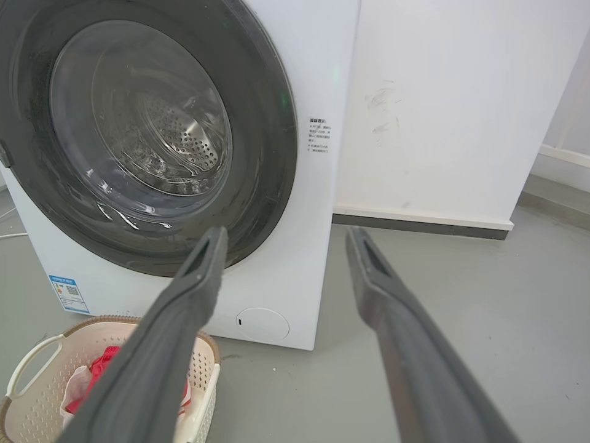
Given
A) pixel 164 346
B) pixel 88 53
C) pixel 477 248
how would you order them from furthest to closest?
pixel 477 248 → pixel 88 53 → pixel 164 346

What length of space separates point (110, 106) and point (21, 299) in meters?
0.672

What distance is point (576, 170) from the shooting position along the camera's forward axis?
1384 millimetres

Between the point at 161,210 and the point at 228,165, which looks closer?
the point at 228,165

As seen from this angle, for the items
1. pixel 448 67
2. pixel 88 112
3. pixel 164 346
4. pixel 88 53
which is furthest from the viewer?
pixel 448 67

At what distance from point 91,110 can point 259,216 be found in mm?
344

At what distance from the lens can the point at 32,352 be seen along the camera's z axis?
0.462 meters

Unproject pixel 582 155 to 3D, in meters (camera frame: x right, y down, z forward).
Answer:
(1.262, -0.290, 1.341)

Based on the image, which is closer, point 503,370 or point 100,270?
point 100,270

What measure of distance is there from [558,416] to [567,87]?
52.07 inches

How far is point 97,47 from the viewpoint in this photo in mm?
420

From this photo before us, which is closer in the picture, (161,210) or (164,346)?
(164,346)

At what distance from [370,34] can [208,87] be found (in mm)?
640

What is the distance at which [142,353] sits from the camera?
0.215ft

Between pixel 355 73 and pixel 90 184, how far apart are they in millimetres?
773

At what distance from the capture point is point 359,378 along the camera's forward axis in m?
0.662

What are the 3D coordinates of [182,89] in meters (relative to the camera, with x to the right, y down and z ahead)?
(-0.172, -0.201, 0.452)

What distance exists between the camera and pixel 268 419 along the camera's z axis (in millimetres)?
577

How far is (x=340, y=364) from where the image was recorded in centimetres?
68.7

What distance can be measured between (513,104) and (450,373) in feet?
3.698

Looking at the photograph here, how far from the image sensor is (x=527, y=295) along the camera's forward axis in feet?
2.974

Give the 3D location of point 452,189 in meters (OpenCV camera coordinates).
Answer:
(0.542, -0.112, 1.073)

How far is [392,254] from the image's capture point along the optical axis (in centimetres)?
103.5
